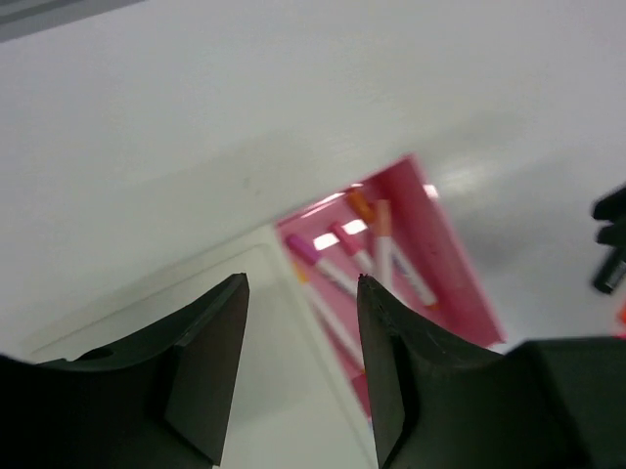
**Now find how far the spot at column 3, row 260 is from the spot at column 475, row 267.
a. 6.0 centimeters b. 24.3 centimeters c. 12.0 centimeters d. 49.0 centimeters**
d

**Now find how far the spot at column 135, row 336 is from the spot at column 512, row 310.
a. 84.3 centimeters b. 165.6 centimeters c. 42.9 centimeters**
c

**Now find how far the spot at column 277, row 119 is from the spot at column 311, row 361.
a. 26.2 centimeters b. 18.3 centimeters c. 37.5 centimeters**
a

**Quick one: depth of the spot at column 277, row 119?
a. 18.7 centimeters b. 12.7 centimeters c. 27.5 centimeters d. 40.6 centimeters**
d

**Please identify which of the spot at column 135, row 336 and the spot at column 475, row 267 is nearest the camera.
a. the spot at column 475, row 267 b. the spot at column 135, row 336**
b

**Is the spot at column 311, row 361 more in the foreground than the spot at column 3, row 260?
a. No b. Yes**
b

